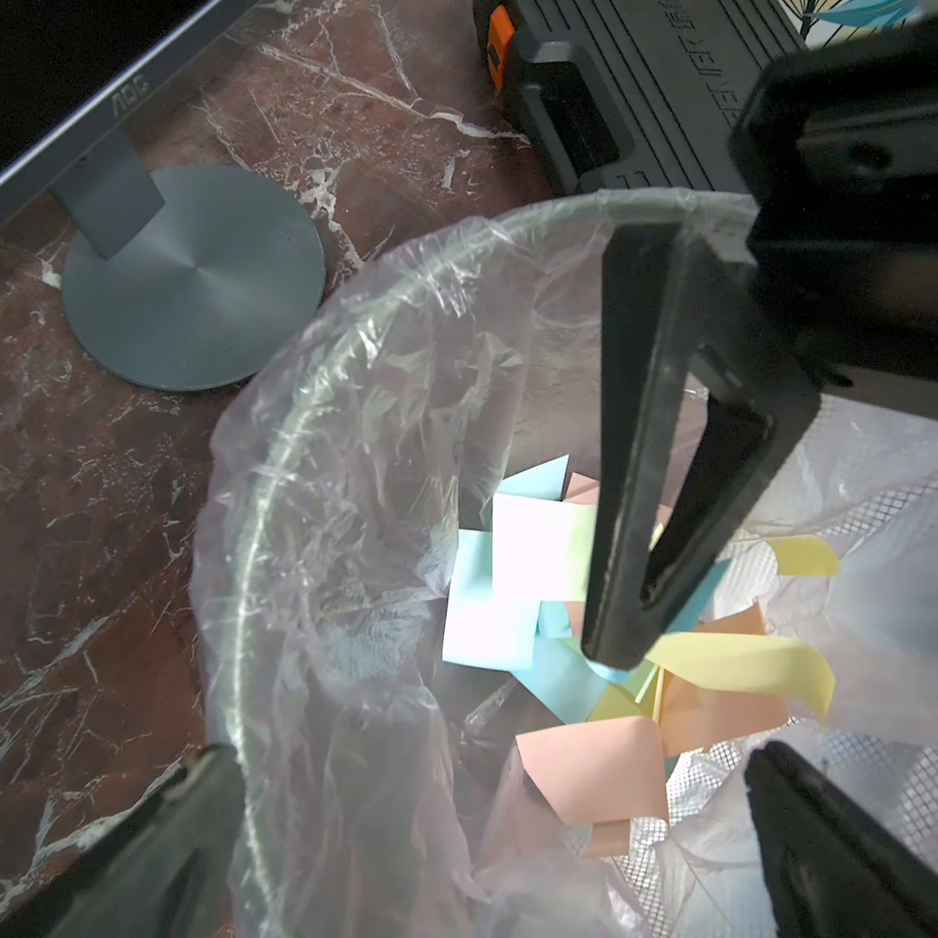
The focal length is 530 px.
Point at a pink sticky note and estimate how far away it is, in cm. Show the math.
Location: (596, 767)
Endpoints: (530, 777), (664, 766)
Span in the image = sqrt((664 - 530)^2 + (777 - 766)^2) = 134 px
Real span ≈ 6.5 cm
Distance from the camera = focal length * real span / span in the image = 530 * 6.5 / 134 = 25.7 cm
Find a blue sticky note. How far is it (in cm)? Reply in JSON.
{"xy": [559, 678], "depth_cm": 29.1}
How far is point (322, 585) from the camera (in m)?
0.152
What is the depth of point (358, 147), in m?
0.491
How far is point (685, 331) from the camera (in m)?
0.094
